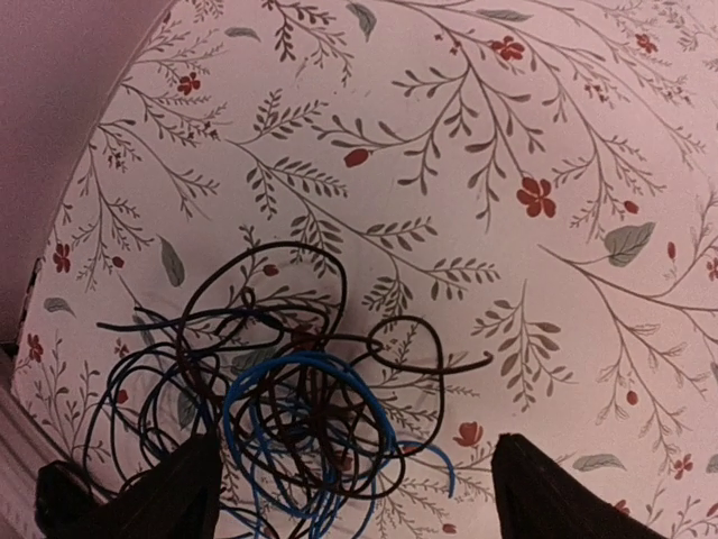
the surface at (447, 493) camera distance (inches): 6
lens-to-surface at (184, 20) distance (inches): 7
camera range to the surface at (311, 432) (inches): 6
the surface at (459, 494) z distance from camera (inches): 6
the surface at (475, 218) distance to camera (inches): 6
the surface at (608, 207) camera distance (inches): 6
